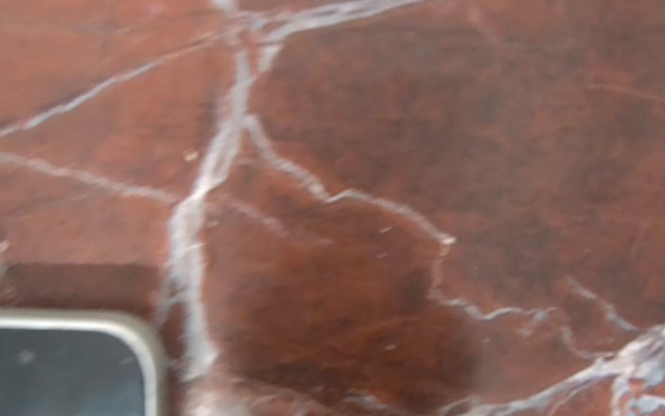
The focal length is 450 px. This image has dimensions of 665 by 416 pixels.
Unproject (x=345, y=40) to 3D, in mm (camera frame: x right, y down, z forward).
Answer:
(3, -38, 108)

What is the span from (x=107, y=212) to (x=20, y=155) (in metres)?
0.023

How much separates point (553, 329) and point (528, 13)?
0.075 metres

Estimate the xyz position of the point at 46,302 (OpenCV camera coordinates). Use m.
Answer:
(-0.070, 0.021, 0.113)

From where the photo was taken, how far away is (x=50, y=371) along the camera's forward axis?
0.106 metres

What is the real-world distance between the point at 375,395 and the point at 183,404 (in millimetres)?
48

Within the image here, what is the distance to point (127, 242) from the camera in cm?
11.2

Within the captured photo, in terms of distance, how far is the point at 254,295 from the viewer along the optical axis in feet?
0.372

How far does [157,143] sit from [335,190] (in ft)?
0.143

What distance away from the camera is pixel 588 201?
0.112m

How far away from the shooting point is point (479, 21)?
0.108m

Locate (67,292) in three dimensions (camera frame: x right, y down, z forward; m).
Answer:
(-0.065, 0.019, 0.113)

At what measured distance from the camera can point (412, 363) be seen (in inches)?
4.54

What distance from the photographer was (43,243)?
0.112 metres

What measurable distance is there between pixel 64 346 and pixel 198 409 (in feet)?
0.113

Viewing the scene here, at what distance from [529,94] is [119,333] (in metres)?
0.110

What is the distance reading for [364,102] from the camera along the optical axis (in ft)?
0.358

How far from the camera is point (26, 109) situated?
4.27 inches
